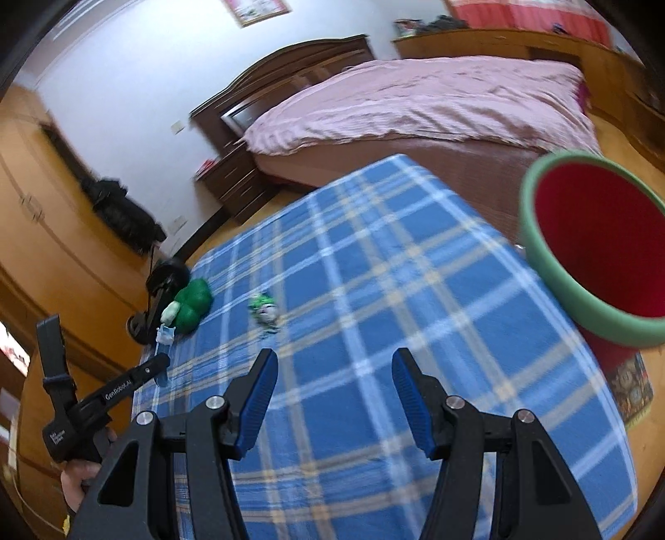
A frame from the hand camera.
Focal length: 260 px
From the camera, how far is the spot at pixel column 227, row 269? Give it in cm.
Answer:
38.2 cm
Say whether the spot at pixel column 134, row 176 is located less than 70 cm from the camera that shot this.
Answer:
nope
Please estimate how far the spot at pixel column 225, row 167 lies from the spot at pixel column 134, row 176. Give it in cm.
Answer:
82.0 cm
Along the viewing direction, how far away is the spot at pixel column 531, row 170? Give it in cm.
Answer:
19.7 cm
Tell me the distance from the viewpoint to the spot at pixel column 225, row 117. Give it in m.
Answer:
1.552 m
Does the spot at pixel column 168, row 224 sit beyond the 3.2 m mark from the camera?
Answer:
nope
